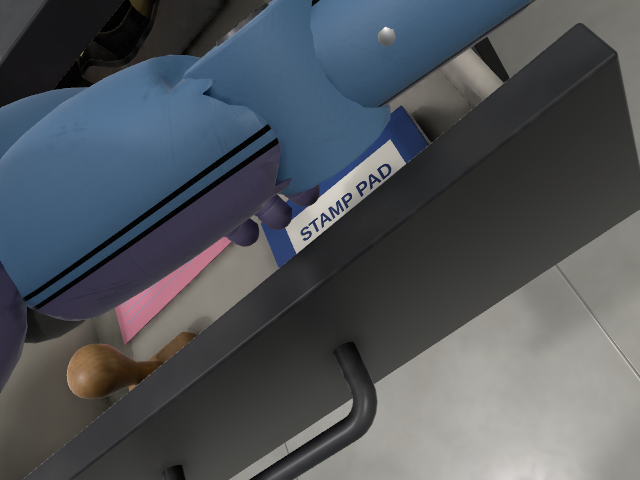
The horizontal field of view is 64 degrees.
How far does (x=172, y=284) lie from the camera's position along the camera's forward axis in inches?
14.57

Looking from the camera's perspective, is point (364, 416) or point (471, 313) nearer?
point (364, 416)

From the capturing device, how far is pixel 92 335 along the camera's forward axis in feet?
1.334

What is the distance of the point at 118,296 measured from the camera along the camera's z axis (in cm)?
7.9

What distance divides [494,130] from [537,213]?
2.29 inches

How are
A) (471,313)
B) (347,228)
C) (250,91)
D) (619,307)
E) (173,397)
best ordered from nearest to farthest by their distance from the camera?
(250,91) < (347,228) < (173,397) < (471,313) < (619,307)

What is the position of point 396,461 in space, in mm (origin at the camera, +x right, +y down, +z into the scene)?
(129, 374, 863)

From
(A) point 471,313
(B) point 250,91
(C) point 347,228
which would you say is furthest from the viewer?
(A) point 471,313

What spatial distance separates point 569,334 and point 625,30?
500mm

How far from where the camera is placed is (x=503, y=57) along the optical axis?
0.939m

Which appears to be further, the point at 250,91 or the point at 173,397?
the point at 173,397

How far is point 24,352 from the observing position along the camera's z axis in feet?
1.158

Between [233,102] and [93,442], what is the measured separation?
19.6 centimetres

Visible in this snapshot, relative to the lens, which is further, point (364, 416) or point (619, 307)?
point (619, 307)

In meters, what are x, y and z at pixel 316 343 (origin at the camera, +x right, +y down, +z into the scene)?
(-0.001, 0.041, 0.202)

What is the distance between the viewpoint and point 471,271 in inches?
8.18

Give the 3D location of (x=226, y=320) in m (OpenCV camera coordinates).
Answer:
(-0.034, 0.029, 0.184)

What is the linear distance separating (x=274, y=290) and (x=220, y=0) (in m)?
0.332

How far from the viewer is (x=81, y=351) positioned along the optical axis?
292 mm

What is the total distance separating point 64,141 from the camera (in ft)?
0.222

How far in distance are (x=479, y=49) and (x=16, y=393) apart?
603 millimetres

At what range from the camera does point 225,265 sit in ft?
1.140

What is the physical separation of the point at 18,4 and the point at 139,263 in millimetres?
285
